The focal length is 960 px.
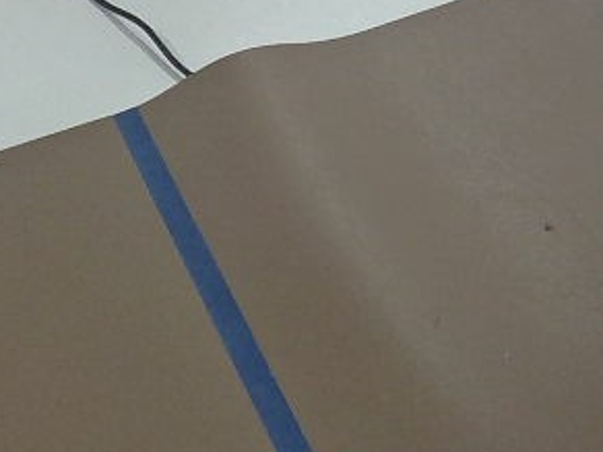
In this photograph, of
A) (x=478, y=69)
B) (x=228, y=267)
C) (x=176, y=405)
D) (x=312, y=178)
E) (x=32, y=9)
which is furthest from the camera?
(x=32, y=9)

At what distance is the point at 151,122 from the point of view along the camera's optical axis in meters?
0.37

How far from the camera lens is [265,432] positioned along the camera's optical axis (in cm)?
30.4

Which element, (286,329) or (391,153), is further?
(391,153)

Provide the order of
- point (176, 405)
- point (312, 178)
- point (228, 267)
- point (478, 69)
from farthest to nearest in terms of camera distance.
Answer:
point (478, 69), point (312, 178), point (228, 267), point (176, 405)

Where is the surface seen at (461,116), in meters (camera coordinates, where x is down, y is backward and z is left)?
(-0.043, -0.382, -0.063)

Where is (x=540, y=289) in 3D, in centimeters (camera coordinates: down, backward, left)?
(2.2, -33.8, -8.2)

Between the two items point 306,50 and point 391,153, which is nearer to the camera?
point 391,153

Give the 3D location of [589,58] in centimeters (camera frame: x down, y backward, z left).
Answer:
(-6.9, -40.2, -11.8)

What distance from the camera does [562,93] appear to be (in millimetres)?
391

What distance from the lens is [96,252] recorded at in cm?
34.0

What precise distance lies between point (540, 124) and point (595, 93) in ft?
0.10

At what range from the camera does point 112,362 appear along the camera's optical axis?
31.5 cm

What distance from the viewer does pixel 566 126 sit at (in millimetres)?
381

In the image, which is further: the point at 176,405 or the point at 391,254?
the point at 391,254

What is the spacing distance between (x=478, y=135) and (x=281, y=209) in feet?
0.28

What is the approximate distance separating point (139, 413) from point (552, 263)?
15.3 cm

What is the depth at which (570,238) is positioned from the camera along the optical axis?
351mm

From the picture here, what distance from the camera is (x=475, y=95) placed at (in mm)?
388

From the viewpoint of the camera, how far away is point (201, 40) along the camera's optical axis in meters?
0.55

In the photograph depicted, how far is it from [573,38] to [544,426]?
0.18 metres

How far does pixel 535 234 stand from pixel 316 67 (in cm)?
11.2

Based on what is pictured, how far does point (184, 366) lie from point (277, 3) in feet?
1.03
